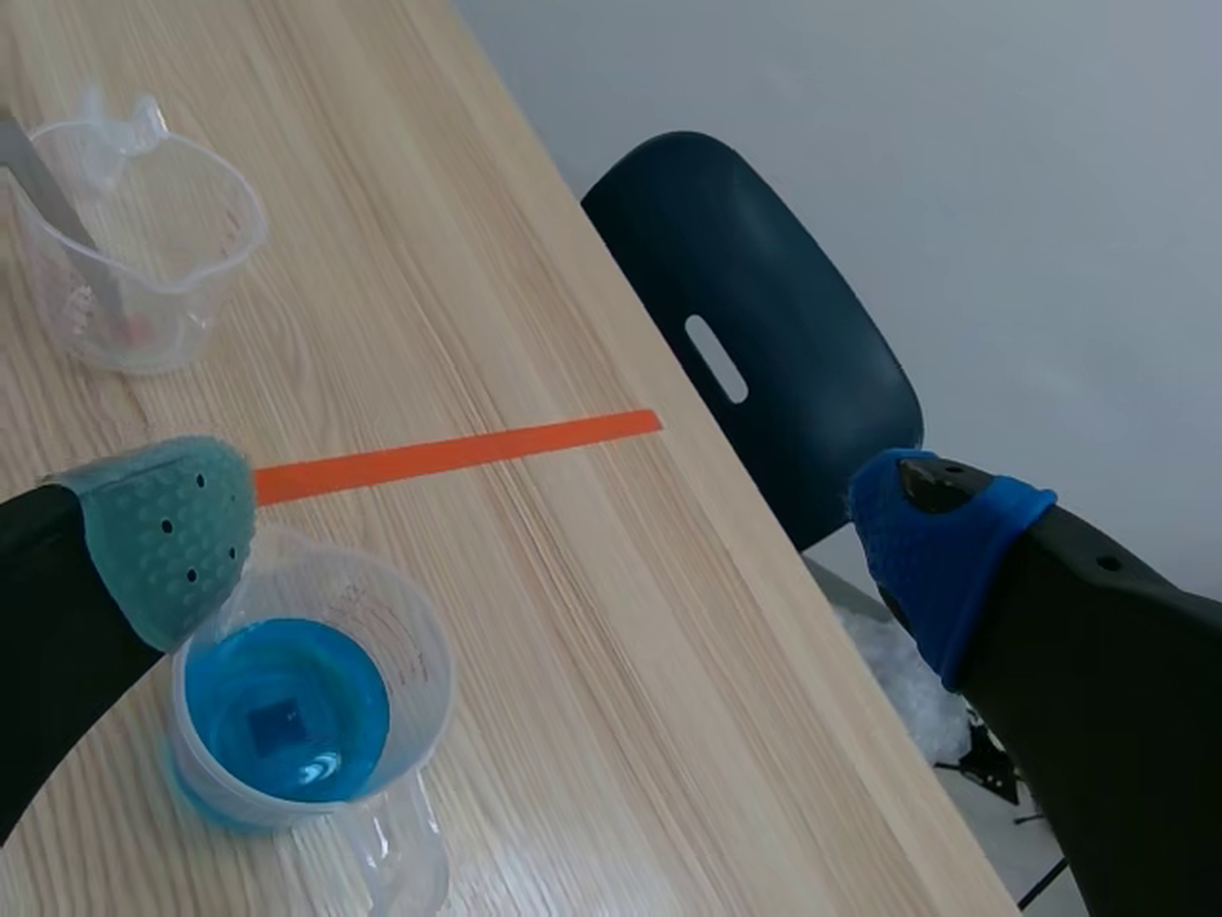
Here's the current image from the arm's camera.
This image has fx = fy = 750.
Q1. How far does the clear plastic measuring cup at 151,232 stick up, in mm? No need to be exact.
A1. 88 millimeters

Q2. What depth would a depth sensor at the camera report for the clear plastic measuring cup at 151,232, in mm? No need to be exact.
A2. 408 millimeters

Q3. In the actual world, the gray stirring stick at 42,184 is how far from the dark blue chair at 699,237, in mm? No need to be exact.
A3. 545 millimeters

